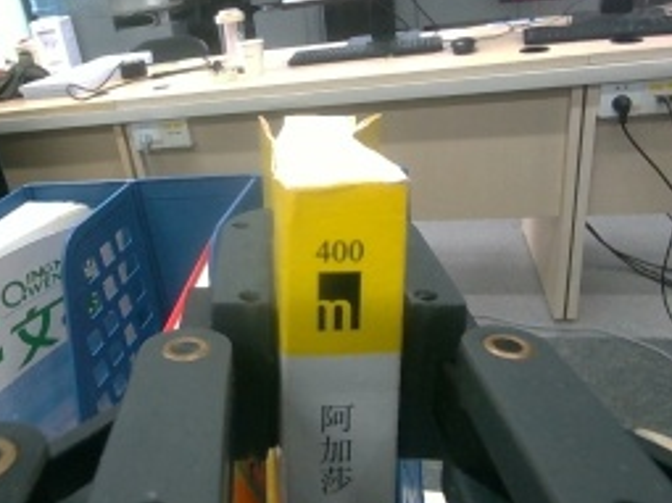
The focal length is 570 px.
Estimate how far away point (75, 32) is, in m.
4.633
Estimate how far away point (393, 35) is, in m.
1.821
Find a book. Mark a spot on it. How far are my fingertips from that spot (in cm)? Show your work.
Where the fingertips would meet: at (308, 251), depth ≈ 11.2 cm
Book: at (330, 380), depth ≈ 7.6 cm
Ahead = object depth − fingertip depth = 7.6 − 11.2 = -3.6 cm
Right of the fingertips ≈ 0.0 cm
Down from the fingertips ≈ 1.5 cm
Straight-line distance = √(ahead² + right² + down²) = √((-3.6)² + 0.0² + 1.5²) = 3.9 cm
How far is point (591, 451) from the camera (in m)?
0.054
